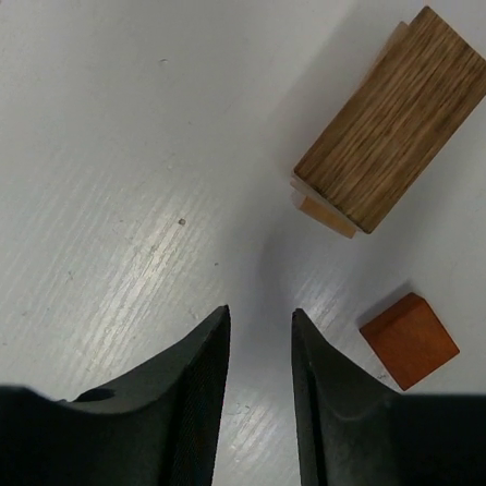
### If the camera pans right, will the wood block tower drift toward the middle of the frame?
Options: yes | no
yes

### Suppose you trimmed away the left half of the picture. Would most of the wood block tower remain?
Options: yes | no
yes

